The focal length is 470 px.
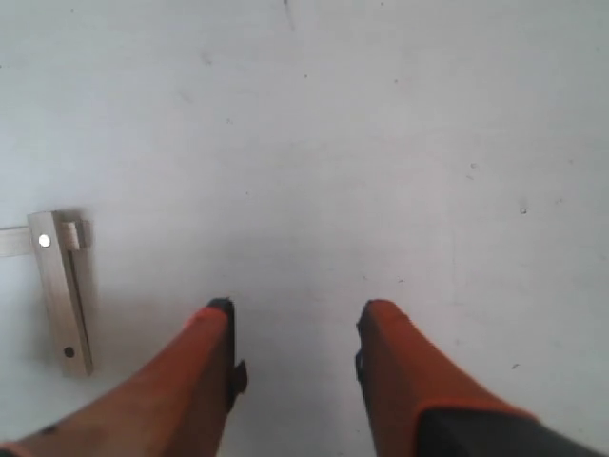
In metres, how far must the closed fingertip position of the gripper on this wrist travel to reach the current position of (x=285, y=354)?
0.186

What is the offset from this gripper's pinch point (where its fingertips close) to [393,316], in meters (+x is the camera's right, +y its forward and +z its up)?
(0.021, -0.014, 0.008)

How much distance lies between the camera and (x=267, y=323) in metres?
0.296

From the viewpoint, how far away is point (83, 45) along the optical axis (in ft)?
0.982

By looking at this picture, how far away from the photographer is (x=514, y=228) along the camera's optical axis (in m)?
0.268

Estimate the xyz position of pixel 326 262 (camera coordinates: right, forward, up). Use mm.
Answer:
(14, 287, -33)

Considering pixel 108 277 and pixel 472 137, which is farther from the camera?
pixel 108 277

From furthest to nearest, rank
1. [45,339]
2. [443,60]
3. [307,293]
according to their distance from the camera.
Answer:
[45,339] > [307,293] > [443,60]

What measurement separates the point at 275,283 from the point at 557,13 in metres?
0.220

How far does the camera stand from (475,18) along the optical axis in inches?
10.33

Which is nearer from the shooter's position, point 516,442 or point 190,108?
point 516,442

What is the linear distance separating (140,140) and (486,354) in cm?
24.8

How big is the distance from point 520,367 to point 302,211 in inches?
6.12

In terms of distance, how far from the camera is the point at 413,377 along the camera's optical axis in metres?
0.081

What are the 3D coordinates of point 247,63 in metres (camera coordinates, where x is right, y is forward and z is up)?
(-0.033, 0.284, 0.088)

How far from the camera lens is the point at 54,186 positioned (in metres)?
0.311

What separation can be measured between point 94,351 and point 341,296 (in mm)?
170

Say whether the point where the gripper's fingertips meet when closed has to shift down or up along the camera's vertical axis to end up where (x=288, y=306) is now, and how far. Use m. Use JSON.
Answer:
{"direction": "down", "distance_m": 0.029}

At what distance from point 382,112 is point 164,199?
0.479ft

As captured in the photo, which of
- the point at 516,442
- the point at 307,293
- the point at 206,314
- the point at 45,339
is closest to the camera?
the point at 516,442

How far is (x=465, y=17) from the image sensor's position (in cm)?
26.3

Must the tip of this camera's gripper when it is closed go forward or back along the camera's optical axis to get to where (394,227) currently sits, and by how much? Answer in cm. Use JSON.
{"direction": "forward", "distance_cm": 15.8}

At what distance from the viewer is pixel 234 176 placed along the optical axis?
29.1cm

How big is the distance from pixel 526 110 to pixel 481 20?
5.6 cm

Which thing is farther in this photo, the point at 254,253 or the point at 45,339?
the point at 45,339

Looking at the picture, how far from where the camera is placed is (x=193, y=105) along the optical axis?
292 mm

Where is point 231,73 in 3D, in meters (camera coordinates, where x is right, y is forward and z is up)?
(-0.044, 0.286, 0.082)
